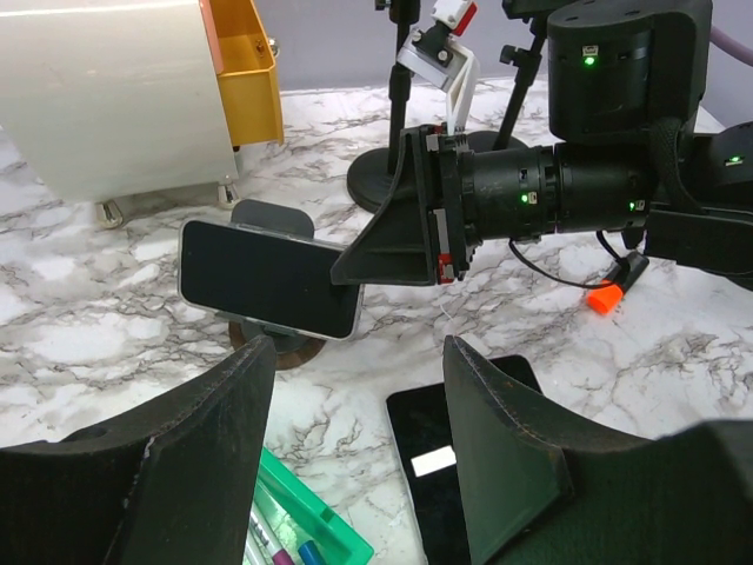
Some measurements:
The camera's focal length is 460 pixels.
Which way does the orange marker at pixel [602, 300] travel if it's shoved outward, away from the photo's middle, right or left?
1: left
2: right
2
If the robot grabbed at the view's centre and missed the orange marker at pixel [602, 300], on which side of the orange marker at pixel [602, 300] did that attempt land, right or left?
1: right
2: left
2
